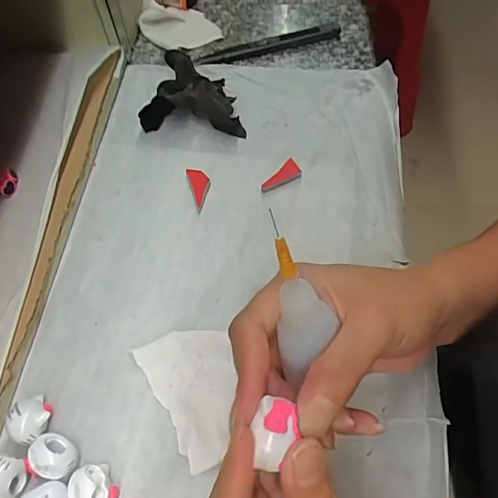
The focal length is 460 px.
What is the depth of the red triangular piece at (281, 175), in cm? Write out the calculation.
Opposite edges: (262, 192), (295, 161)
True span ≈ 3.4 cm
Span in the image = √((295 - 262)² + (192 - 161)²) = 45 px
Distance = focal length × true span / span in the image = 460 × 3.4 / 45 = 34.8 cm
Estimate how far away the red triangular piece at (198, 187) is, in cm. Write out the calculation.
Opposite edges: (187, 168), (200, 211)
True span ≈ 3.4 cm
Span in the image = √((200 - 187)² + (211 - 168)²) = 45 px
Distance = focal length × true span / span in the image = 460 × 3.4 / 45 = 34.8 cm
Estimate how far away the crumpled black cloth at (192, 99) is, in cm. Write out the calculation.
Opposite edges: (138, 116), (238, 116)
True span ≈ 8.3 cm
Span in the image = 238 - 138 = 100 px
Distance = focal length × true span / span in the image = 460 × 8.3 / 100 = 38.2 cm
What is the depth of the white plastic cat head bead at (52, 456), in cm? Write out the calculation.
Opposite edges: (27, 456), (78, 456)
True span ≈ 2.7 cm
Span in the image = 78 - 27 = 51 px
Distance = focal length × true span / span in the image = 460 × 2.7 / 51 = 24.4 cm
